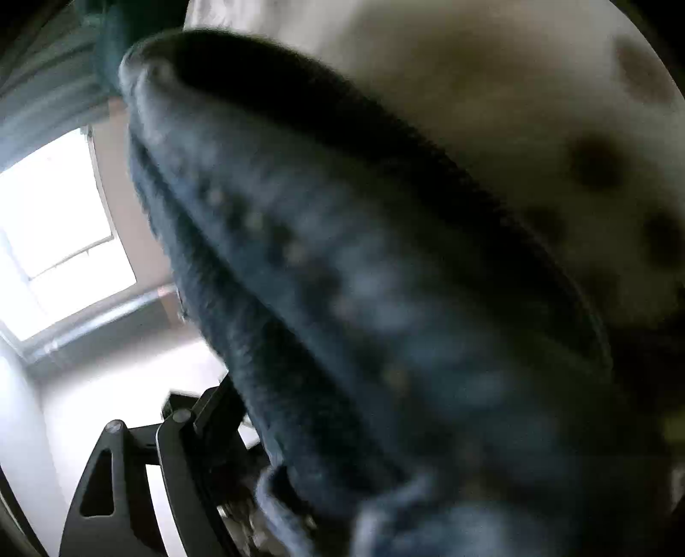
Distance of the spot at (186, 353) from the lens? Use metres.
2.23 m
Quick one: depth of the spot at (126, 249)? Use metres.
1.49 m
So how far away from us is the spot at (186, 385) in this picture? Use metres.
2.02 m
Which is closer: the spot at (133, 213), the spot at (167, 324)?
The spot at (133, 213)
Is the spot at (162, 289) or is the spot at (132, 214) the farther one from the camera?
The spot at (162, 289)
